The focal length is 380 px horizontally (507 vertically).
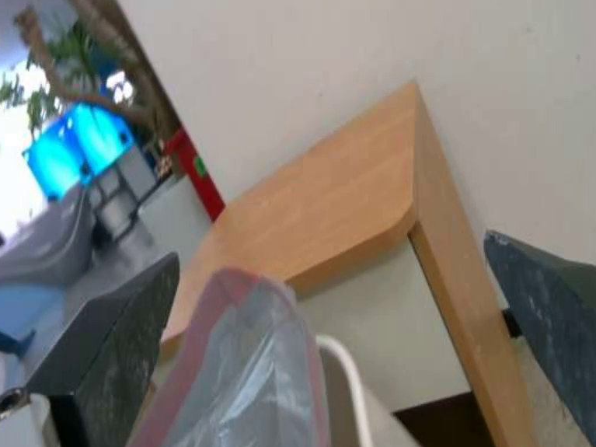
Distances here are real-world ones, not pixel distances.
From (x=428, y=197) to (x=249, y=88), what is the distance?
420 mm

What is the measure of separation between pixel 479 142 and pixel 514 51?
0.393 ft

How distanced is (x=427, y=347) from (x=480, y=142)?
0.38 metres

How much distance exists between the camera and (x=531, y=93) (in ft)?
1.97

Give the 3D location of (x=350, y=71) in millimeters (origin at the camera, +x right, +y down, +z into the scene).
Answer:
(90, -197, 653)

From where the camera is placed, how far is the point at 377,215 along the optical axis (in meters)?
0.35

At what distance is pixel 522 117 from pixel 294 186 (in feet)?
1.28

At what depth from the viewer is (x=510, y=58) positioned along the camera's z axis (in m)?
0.59

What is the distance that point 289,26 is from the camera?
64.7 centimetres

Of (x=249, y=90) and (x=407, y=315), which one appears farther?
(x=249, y=90)

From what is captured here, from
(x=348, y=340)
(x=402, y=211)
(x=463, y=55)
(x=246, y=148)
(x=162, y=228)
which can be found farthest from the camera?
(x=162, y=228)

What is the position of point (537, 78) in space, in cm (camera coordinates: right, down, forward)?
(38.0, -17.3, 59.0)

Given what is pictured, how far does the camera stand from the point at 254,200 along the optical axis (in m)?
0.66

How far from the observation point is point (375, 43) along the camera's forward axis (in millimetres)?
626

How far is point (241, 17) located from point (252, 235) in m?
0.31

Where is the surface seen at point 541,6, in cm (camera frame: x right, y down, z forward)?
(36.3, -24.3, 55.3)

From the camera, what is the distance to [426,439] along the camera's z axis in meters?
0.63

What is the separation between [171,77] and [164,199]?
17.55 inches

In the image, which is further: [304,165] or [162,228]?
[162,228]

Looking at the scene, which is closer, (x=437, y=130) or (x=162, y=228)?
(x=437, y=130)

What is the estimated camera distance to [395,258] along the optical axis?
34.6 centimetres

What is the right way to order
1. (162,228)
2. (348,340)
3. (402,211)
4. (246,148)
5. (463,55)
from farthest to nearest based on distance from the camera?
(162,228) > (246,148) > (463,55) > (348,340) > (402,211)

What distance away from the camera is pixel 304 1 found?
2.056ft
